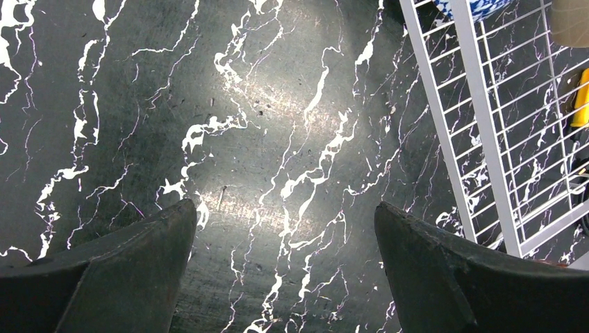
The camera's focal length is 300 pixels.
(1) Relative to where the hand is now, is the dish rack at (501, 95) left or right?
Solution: right
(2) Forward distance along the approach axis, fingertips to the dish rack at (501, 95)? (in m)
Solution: 0.23 metres
